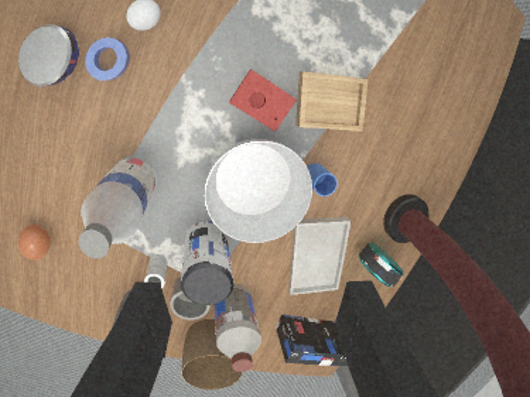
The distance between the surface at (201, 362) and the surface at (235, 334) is 196 mm.
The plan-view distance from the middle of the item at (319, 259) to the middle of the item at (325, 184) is 148 mm.
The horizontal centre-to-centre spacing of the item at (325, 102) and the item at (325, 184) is 112 mm.
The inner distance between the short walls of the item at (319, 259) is 133 mm.
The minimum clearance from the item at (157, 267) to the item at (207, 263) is 42 mm.
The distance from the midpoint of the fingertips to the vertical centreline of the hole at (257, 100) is 69 mm.
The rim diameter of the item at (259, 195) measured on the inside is 138 mm.
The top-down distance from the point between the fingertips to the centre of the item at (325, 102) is 165 mm.
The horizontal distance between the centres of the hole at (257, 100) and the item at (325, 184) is 143 mm.
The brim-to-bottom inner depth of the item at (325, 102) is 10 mm.
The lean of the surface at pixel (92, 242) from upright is 90 deg.
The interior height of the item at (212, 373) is 92 mm.
